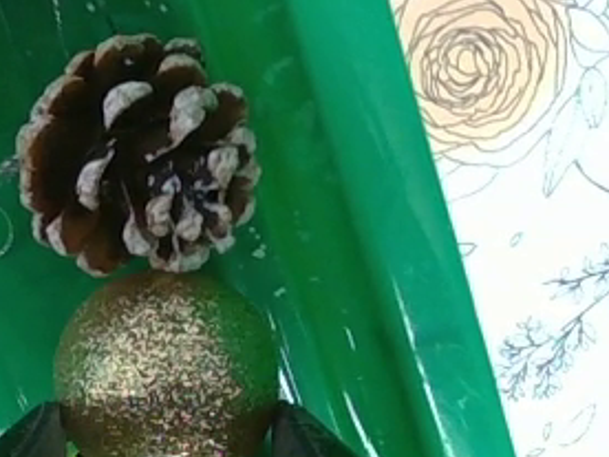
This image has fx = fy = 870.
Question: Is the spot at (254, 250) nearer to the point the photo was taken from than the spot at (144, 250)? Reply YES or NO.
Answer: NO.

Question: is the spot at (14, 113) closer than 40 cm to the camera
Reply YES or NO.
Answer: YES.

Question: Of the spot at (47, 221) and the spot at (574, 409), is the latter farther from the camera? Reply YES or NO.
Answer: YES.

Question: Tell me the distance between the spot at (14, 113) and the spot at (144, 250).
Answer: Around 4.1 cm.

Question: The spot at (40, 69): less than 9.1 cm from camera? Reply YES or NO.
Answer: NO.

